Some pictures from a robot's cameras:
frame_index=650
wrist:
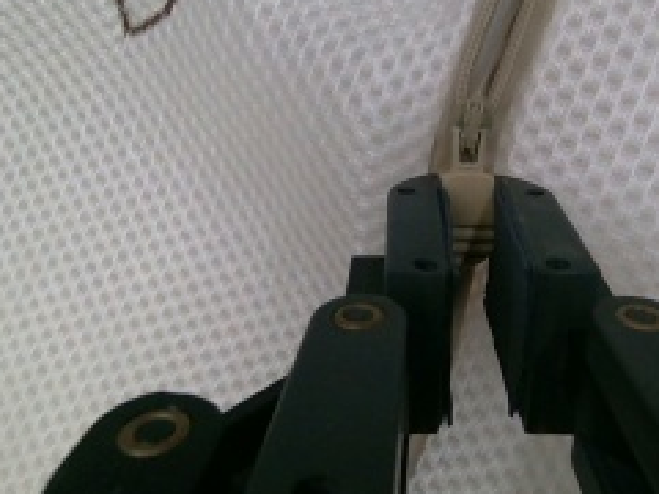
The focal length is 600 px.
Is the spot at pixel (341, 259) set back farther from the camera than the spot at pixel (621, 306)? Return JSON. {"estimate": true}
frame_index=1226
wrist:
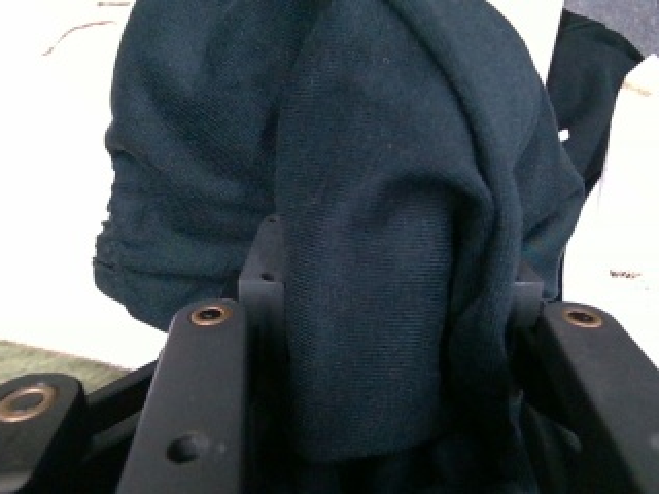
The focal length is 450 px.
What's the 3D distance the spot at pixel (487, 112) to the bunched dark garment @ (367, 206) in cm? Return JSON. {"estimate_cm": 2.7}
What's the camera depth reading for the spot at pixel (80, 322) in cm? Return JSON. {"estimate_cm": 26.4}
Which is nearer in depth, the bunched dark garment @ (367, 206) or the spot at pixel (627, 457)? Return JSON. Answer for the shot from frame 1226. {"estimate": "spot at pixel (627, 457)"}
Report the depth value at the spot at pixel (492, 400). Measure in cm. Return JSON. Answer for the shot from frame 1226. {"estimate_cm": 7.7}
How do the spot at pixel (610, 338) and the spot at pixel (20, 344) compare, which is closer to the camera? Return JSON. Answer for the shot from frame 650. {"estimate": "spot at pixel (610, 338)"}
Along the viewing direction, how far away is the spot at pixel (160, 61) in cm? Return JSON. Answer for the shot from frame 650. {"estimate_cm": 15.3}
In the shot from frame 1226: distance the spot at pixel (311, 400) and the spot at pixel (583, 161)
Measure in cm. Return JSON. {"estimate_cm": 31.5}
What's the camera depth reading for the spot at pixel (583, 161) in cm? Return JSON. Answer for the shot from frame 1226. {"estimate_cm": 31.5}
